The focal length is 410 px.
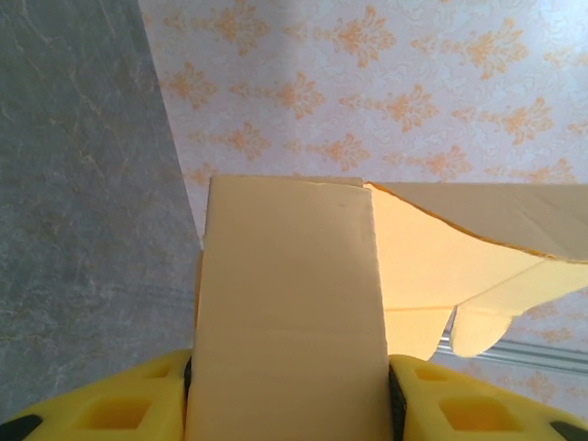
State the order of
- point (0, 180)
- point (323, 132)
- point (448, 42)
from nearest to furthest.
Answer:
1. point (0, 180)
2. point (448, 42)
3. point (323, 132)

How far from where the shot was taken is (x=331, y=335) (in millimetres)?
83

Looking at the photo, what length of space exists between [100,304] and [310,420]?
37.3 centimetres

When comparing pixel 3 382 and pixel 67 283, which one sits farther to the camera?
pixel 67 283

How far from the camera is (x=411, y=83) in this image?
1.394 ft

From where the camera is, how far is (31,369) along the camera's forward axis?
0.302m

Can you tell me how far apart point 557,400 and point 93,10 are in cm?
96.4

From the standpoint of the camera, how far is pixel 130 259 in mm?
441

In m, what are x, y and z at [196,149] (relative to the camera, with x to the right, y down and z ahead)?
(-0.128, -0.093, 0.532)

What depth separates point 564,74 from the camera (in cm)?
39.5

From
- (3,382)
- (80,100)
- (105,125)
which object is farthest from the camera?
(105,125)

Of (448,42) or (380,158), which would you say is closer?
(448,42)

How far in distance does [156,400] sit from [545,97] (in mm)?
472

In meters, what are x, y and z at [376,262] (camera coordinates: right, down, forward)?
(0.019, 0.010, 0.092)

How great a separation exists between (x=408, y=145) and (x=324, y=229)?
1.380 ft

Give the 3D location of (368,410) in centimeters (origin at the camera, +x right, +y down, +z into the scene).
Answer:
(1.4, 3.7, 7.8)

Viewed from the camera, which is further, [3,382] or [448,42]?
[448,42]

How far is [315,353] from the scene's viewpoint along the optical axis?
8.1 cm

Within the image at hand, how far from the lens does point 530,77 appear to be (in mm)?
402

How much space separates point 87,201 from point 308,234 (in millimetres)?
315

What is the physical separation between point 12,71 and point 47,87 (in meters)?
0.032

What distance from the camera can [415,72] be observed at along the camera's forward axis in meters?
0.415

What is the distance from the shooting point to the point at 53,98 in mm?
289
